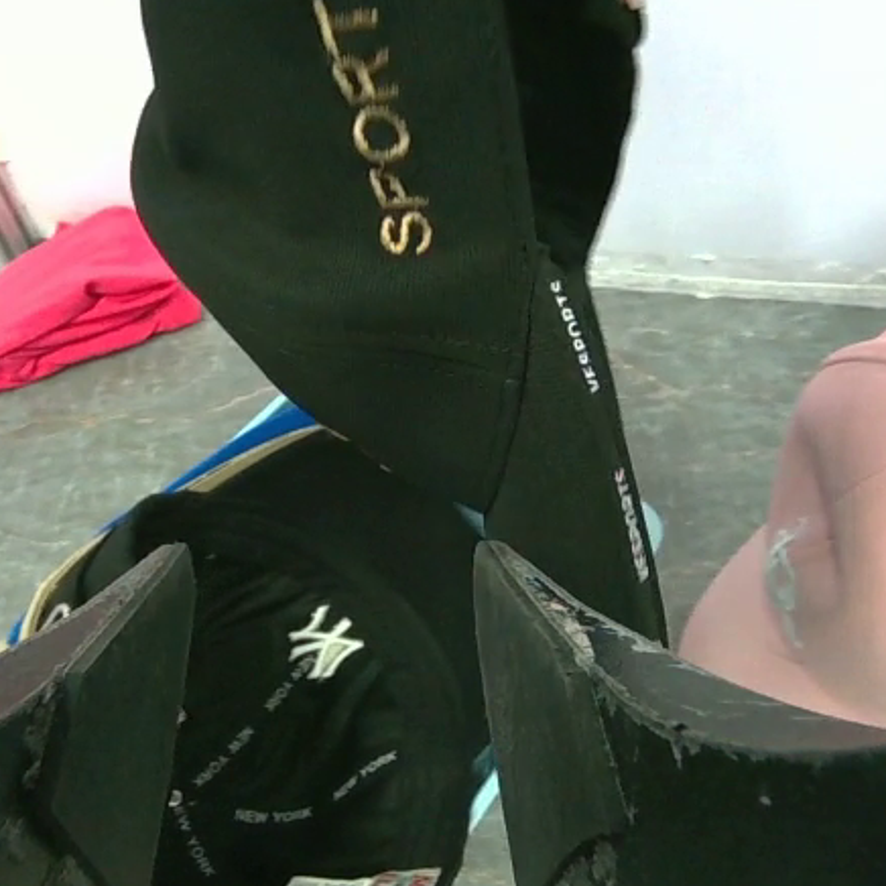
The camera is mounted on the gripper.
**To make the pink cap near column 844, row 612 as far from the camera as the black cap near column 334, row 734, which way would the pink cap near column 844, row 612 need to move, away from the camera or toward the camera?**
away from the camera

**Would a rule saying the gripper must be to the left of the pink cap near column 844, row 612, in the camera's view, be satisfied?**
yes

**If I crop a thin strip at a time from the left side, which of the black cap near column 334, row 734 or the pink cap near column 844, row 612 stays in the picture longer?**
the pink cap

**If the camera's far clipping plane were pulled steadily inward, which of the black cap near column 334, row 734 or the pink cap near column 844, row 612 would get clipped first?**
the black cap

